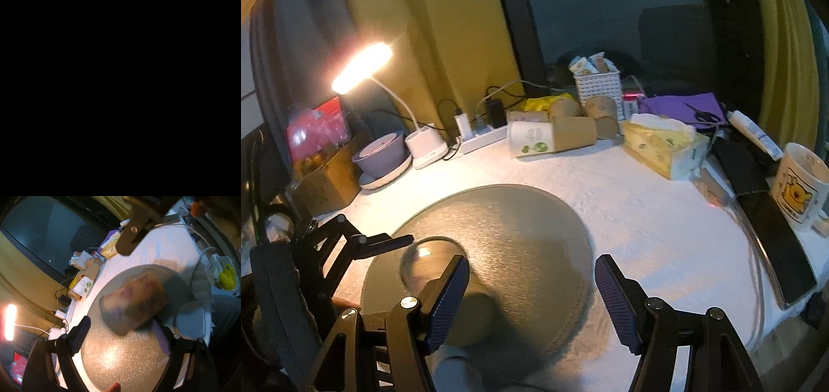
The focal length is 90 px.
The round grey mat located at (129, 354) and the surface at (163, 242): distance?
1. 106.1 cm
2. 54.1 cm
3. 27.5 cm
3.
Would you say the surface at (90, 321) or the surface at (73, 278) is farther from the camera?
1. the surface at (90, 321)
2. the surface at (73, 278)
2.
Between the surface at (69, 337) and the surface at (90, 321), how far is it?
1. 4.4 cm
2. 10.9 cm
3. 6.9 cm
1.
How much distance separates the camera from the round grey mat located at (129, 354)?
1. 7.5 cm
2. 4.4 cm
3. 2.6 cm
4. 12.8 cm
4.
I need to know which of the surface at (47, 321) and the surface at (69, 337) is farther from the camera.
1. the surface at (47, 321)
2. the surface at (69, 337)
1.
how far is it the surface at (73, 278) to the surface at (47, 321)
1. 31.7 cm
2. 17.1 cm
1.
Camera distance of the surface at (91, 307)?
1. 30.4 cm
2. 54.6 cm
3. 98.1 cm
1.
the surface at (44, 308) vs the surface at (163, 242), which is further away
1. the surface at (163, 242)
2. the surface at (44, 308)
2.
